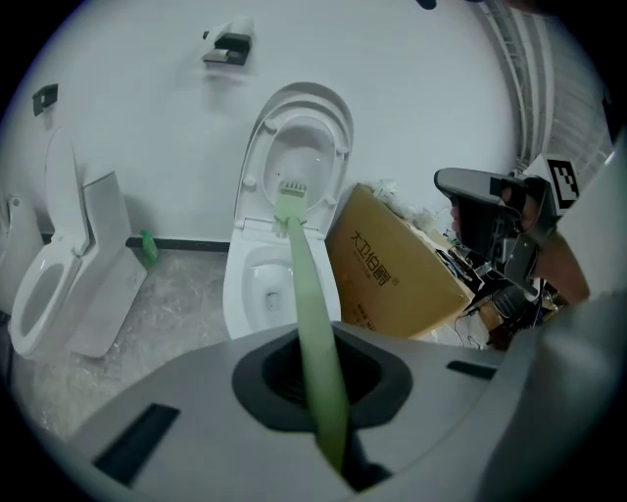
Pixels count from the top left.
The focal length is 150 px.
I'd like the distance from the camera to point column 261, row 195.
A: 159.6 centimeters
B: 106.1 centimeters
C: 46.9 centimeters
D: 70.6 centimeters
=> C
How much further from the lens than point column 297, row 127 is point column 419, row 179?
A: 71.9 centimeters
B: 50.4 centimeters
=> B
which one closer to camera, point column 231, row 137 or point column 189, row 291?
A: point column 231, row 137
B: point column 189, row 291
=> A
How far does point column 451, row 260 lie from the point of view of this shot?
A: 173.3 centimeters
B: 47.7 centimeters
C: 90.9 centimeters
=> B
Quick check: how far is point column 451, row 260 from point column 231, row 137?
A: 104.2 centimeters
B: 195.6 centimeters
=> A
